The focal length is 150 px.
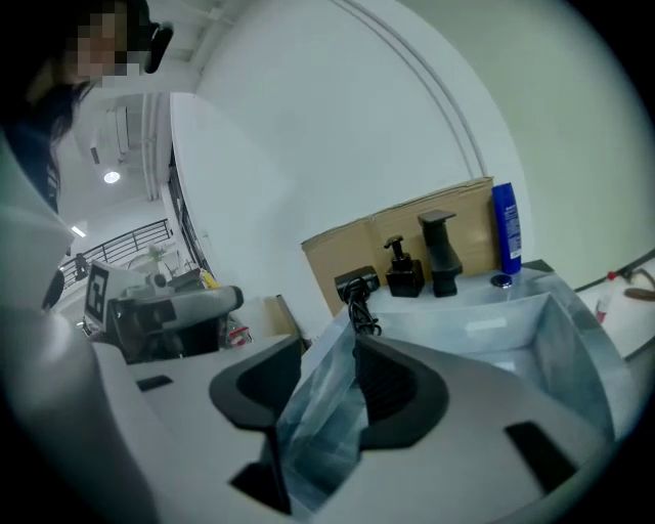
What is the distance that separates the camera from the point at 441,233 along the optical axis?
0.765 ft

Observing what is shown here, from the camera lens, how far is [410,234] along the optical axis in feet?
1.140

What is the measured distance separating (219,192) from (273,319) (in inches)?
36.79

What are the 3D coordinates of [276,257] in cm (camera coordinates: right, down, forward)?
(-24.8, -1.7, 73.7)

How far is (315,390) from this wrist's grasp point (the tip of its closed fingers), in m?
0.217

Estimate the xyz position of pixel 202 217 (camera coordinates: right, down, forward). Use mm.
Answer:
(-1210, -419, 1227)

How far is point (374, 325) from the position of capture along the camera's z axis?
27.6cm

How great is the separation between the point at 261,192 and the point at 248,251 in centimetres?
40.2

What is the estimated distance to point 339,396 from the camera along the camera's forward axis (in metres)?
0.268

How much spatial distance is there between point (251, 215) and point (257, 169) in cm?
23.9

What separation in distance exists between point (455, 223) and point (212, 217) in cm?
148.2

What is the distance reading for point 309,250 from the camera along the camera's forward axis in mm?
589

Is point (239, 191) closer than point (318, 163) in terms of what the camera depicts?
No

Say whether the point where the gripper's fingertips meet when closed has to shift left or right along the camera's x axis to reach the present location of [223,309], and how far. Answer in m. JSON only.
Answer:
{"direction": "left", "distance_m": 0.085}

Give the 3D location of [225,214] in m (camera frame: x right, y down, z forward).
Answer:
(-0.683, -0.312, 0.908)

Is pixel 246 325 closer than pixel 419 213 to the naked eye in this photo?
No

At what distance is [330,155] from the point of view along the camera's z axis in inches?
16.28

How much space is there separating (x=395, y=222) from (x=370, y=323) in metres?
0.248

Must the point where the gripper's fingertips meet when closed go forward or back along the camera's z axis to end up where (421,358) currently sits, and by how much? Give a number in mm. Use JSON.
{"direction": "back", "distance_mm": 44}

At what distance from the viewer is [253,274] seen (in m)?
0.964

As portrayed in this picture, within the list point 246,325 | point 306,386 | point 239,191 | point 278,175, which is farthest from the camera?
point 246,325

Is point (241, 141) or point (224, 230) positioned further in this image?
point (224, 230)

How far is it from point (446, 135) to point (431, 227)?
24.6cm

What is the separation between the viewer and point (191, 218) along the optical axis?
1.480 meters

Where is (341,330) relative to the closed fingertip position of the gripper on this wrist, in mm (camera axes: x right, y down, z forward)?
(37, 97, 210)

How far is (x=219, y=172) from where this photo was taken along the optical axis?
79.4cm

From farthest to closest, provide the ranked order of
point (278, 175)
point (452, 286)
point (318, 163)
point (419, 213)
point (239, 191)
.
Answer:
point (239, 191)
point (278, 175)
point (318, 163)
point (419, 213)
point (452, 286)
